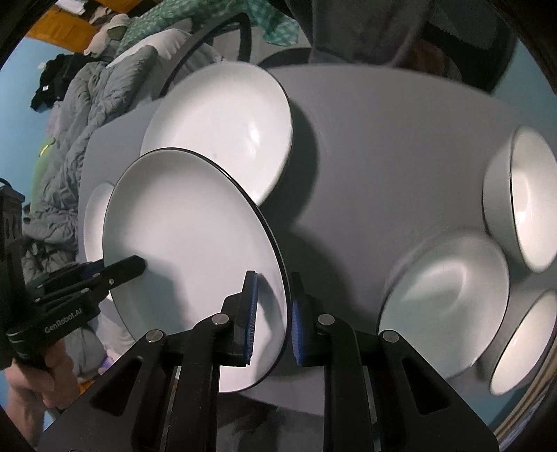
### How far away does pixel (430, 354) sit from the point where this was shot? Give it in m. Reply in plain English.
The camera depth at pixel (430, 354) is 0.13m.

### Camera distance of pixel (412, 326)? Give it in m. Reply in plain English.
Pixel (412, 326) lies at roughly 0.14m from the camera.

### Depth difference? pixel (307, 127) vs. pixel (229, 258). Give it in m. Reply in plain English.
Seen from the camera, pixel (307, 127) lies further off than pixel (229, 258) by about 0.03m.

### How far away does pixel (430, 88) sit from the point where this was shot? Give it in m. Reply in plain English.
The camera is separated from pixel (430, 88) by 0.12m.

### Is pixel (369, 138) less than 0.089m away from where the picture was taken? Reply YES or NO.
NO

